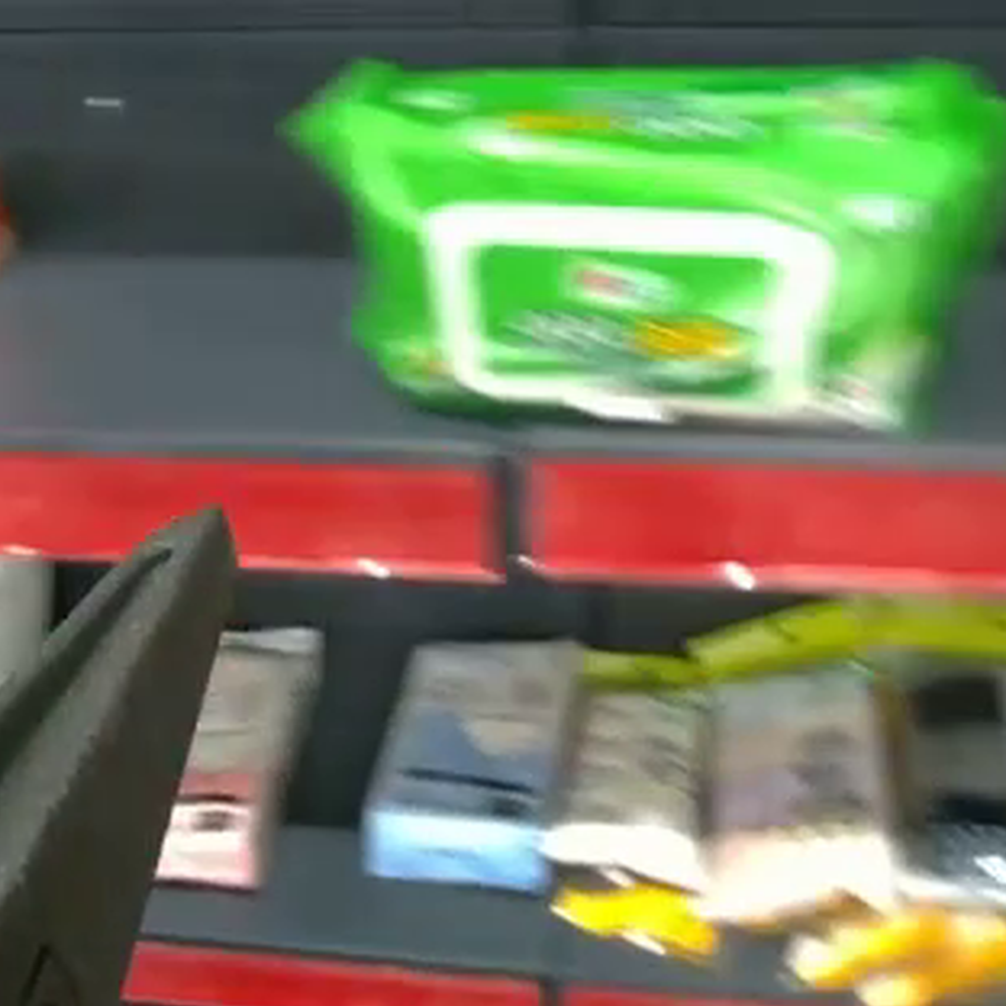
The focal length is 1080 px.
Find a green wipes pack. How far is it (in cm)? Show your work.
Pixel: (669, 240)
Edges: (362, 243), (981, 243)
Apparent size = 981 − 362 = 619 px
Real size ≈ 18.8 cm
Depth = focal length × real size / apparent size = 1080 × 18.8 / 619 = 32.8 cm
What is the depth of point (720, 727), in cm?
75.4
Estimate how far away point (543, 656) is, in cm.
80.4
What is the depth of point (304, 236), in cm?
50.9
